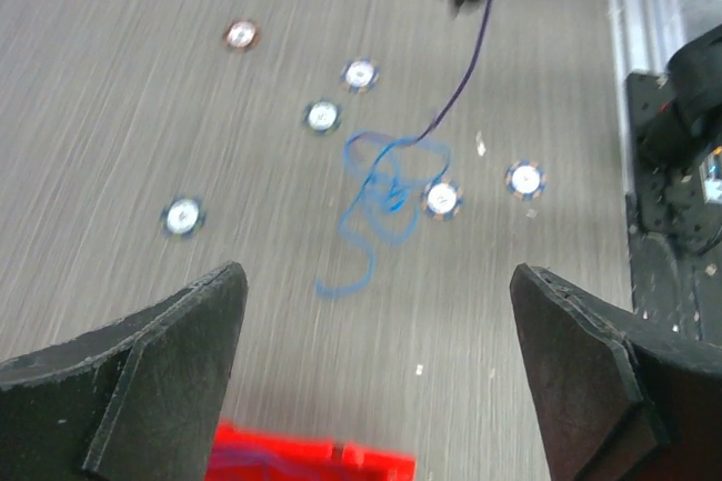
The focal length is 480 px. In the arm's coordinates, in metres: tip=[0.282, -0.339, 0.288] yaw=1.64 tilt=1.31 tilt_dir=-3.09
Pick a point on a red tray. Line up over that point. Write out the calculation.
Red tray: at (256, 456)
Where the gripper would land: (373, 379)
Gap right in the picture ≈ -0.075 m
Gap up in the picture ≈ -0.056 m
Picture right, in the arm's axes = (cos(yaw), sin(yaw)) = (cos(1.64), sin(1.64)) = (-0.069, 0.998)
Picture up, in the arm's axes = (-sin(yaw), cos(yaw)) = (-0.998, -0.069)
Move = gap right * picture right + gap up * picture up = -0.075 * (-0.069, 0.998) + (-0.056) * (-0.998, -0.069) = (0.061, -0.071) m
Goal = tip + move = (0.282, -0.339) + (0.061, -0.071) = (0.343, -0.410) m
Length of the move = sqrt(0.061^2 + (-0.071)^2) = 0.094 m
Lined up to begin with (within 0.02 m)? 0.094 >= 0.02, so no
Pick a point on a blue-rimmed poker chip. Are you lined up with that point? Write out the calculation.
Blue-rimmed poker chip: at (524, 174)
Where the gripper would land: (373, 379)
Gap right in the picture ≈ 0.150 m
Gap up in the picture ≈ 0.198 m
Picture right, in the arm's axes = (cos(yaw), sin(yaw)) = (cos(1.64), sin(1.64)) = (-0.069, 0.998)
Picture up, in the arm's axes = (-sin(yaw), cos(yaw)) = (-0.998, -0.069)
Move = gap right * picture right + gap up * picture up = 0.150 * (-0.069, 0.998) + 0.198 * (-0.998, -0.069) = (-0.208, 0.136) m
Goal = tip + move = (0.282, -0.339) + (-0.208, 0.136) = (0.074, -0.203) m
Length of the move = sqrt((-0.208)^2 + 0.136^2) = 0.249 m
Lined up (within 0.02 m)? 0.249 >= 0.02, so no
